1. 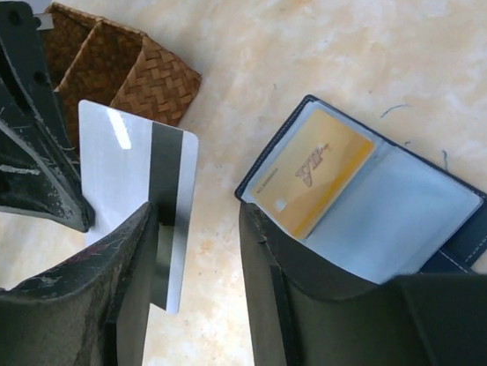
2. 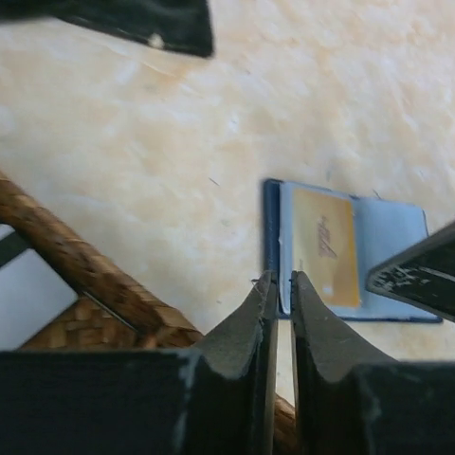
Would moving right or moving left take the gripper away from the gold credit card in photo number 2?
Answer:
Left
